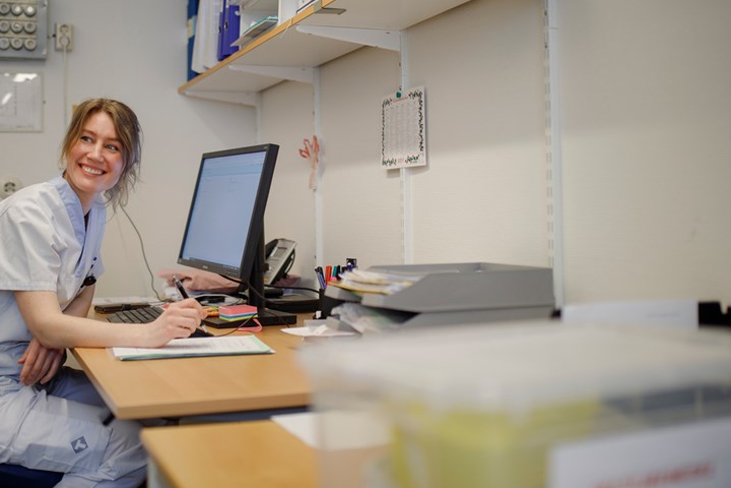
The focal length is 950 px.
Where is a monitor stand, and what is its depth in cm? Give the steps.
Pixel: (256, 299)
Opposite edges: (251, 325), (262, 231)
Apparent size = sqrt((262 - 251)**2 + (325 - 231)**2) = 95 px
Physical size ~ 20.3 cm
Depth = focal length * physical size / apparent size = 950 * 20.3 / 95 = 203.0 cm
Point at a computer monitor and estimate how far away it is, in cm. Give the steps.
Pixel: (233, 220)
Opposite edges: (218, 323), (228, 150)
Apparent size = sqrt((228 - 218)**2 + (323 - 150)**2) = 173 px
Physical size ~ 37.6 cm
Depth = focal length * physical size / apparent size = 950 * 37.6 / 173 = 206.5 cm
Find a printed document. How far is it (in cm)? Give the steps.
Pixel: (195, 349)
Opposite edges: (112, 353), (272, 349)
Apparent size = sqrt((272 - 112)**2 + (353 - 349)**2) = 160 px
Physical size ~ 28.9 cm
Depth = focal length * physical size / apparent size = 950 * 28.9 / 160 = 171.6 cm
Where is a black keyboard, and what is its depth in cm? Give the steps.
Pixel: (146, 318)
Opposite edges: (110, 313), (212, 333)
Apparent size = sqrt((212 - 110)**2 + (333 - 313)**2) = 104 px
Physical size ~ 22.7 cm
Depth = focal length * physical size / apparent size = 950 * 22.7 / 104 = 207.4 cm
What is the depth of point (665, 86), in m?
1.430
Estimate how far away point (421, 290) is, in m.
1.489
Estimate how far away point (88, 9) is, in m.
2.801
